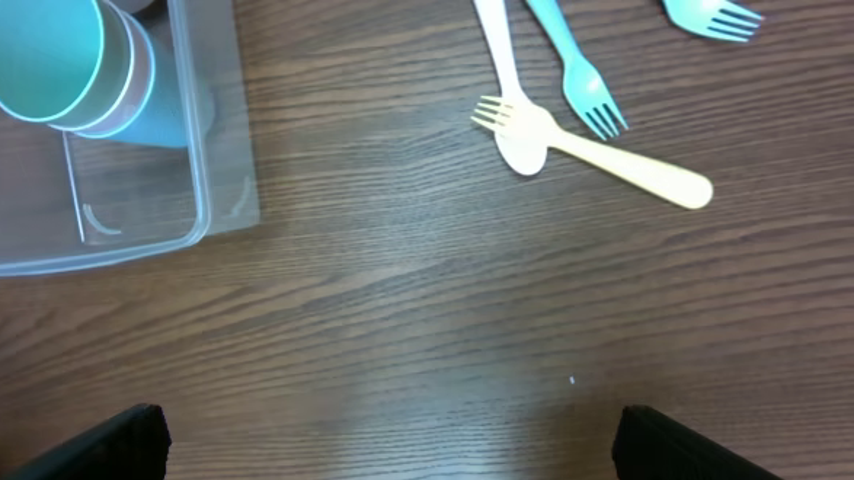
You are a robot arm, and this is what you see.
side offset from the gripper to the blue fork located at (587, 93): right: 12.9 centimeters
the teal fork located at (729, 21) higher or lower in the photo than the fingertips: higher
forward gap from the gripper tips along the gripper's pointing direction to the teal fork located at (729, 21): 25.0 centimeters
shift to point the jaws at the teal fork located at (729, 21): right: 20.9 centimeters and up: 8.5 centimeters
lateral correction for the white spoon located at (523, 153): right: 9.0 centimeters
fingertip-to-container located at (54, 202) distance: 41.2 centimeters
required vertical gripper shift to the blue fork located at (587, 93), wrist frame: up: 4.3 centimeters
